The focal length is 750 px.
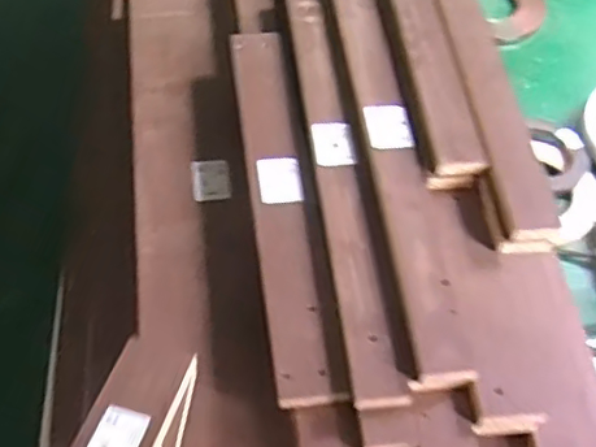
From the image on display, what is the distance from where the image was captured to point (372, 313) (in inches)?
27.83

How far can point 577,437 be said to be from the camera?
2.222 feet

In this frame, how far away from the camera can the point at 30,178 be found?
1485 mm

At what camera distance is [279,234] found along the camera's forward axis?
79.0 centimetres

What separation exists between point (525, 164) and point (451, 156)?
76 mm

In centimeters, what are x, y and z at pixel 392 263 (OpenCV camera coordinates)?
(9.1, 3.8, 72.6)

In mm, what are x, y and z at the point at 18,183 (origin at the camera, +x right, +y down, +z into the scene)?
(-558, -79, 1484)

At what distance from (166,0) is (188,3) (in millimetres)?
32

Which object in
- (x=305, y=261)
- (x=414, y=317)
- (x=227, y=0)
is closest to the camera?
(x=414, y=317)

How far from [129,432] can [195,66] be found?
54.0 centimetres

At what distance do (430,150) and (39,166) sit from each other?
96.0 centimetres

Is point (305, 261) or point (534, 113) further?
point (534, 113)

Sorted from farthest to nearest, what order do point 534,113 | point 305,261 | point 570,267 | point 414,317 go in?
point 534,113
point 570,267
point 305,261
point 414,317

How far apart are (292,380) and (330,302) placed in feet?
0.285

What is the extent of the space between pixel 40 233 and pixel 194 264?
2.465 feet

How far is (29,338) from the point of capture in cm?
149.2

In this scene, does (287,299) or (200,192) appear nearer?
(287,299)

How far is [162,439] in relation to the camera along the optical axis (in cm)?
64.9

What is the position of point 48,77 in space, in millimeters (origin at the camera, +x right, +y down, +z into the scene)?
(-506, -297, 1510)

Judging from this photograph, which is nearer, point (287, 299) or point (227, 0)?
point (287, 299)

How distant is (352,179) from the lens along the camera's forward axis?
0.801 meters

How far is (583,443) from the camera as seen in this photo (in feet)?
2.217

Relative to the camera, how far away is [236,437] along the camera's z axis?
705mm
